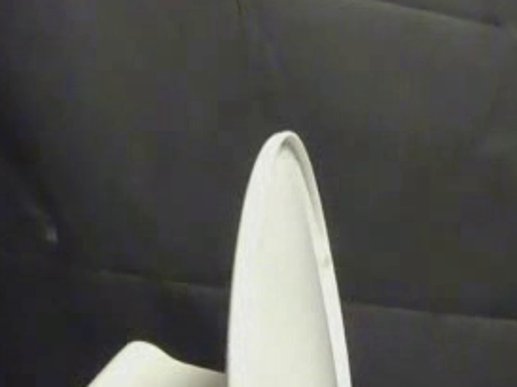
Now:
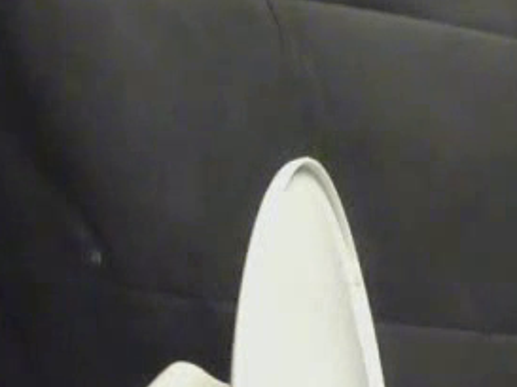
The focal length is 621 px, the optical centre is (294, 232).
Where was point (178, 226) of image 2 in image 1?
[133, 205]
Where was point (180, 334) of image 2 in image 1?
[135, 314]
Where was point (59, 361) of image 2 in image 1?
[13, 342]
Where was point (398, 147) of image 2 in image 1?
[354, 128]
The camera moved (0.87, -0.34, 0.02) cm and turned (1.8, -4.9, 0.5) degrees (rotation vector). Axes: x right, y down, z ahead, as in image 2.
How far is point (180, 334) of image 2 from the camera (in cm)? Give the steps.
In image 1: (135, 314)
Lens distortion: too large to triangulate
Depth ≈ 72.8 cm
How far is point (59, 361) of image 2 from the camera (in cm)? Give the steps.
In image 1: (13, 342)
Lens distortion: too large to triangulate
Depth ≈ 74.4 cm
